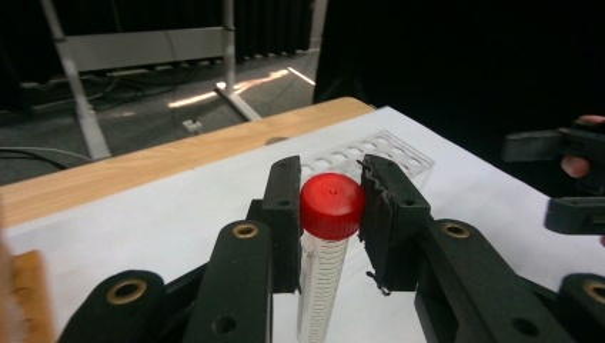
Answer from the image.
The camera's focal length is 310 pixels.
Prompt: How far is the tube at [324, 242] from me, looking through this camera?
Options: 7 inches | 2 inches | 4 inches
Response: 4 inches

Prompt: How far away does point [146, 235] sit from the point where this was shot?
Options: 7 inches | 2 inches | 4 inches | 12 inches
Response: 12 inches

Prompt: What's the camera depth reading for point [121, 73]?
Options: 204 inches | 45 inches | 75 inches | 123 inches
Response: 75 inches

Prompt: Is point [383, 133] in front of point [491, 102], as seen from the camera?
Options: No | Yes
Response: Yes

Prompt: distance from camera to point [204, 257]?
Options: 12 inches | 7 inches | 20 inches
Response: 12 inches

Prompt: Of point [350, 215] and point [93, 80], which lies nearer to the camera?
Options: point [350, 215] | point [93, 80]
Response: point [350, 215]

Prompt: How far is point [204, 257] to the tube at [324, 242]?
Options: 9 inches | 6 inches
Response: 9 inches

